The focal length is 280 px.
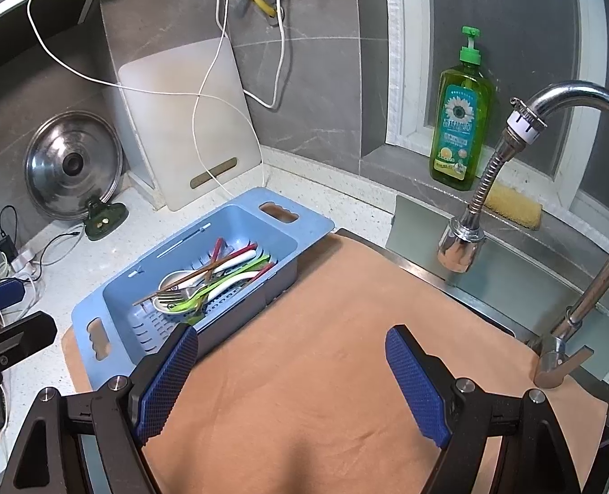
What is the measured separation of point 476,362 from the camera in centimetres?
26.6

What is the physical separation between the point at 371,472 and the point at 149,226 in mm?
610

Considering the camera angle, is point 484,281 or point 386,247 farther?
point 386,247

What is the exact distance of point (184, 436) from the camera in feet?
0.76

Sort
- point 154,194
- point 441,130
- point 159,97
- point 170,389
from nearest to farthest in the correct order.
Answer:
point 170,389 < point 441,130 < point 159,97 < point 154,194

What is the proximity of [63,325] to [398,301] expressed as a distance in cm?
58.6

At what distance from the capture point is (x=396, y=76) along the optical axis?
1.509ft

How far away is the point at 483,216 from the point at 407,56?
1.109 ft

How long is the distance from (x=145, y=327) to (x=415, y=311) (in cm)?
39.0

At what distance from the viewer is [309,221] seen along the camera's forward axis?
0.40m

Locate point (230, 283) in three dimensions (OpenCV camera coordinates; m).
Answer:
(-0.108, 0.054, 0.396)

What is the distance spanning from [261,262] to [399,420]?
0.993 feet

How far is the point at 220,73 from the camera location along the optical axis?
53.2 cm

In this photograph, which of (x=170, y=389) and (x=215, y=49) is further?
(x=215, y=49)

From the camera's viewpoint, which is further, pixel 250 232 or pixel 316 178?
pixel 316 178

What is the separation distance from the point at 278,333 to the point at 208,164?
45.5 centimetres

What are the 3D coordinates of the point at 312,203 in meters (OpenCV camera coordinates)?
(0.017, -0.091, 0.569)

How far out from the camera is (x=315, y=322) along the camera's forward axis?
0.34 meters

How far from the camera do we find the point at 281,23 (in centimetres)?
40.4

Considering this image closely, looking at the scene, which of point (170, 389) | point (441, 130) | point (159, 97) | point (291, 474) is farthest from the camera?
point (159, 97)

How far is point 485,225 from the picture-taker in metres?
0.40

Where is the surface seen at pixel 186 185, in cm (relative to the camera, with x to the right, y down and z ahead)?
(-26.9, -14.3, 58.5)

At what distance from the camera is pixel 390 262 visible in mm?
402
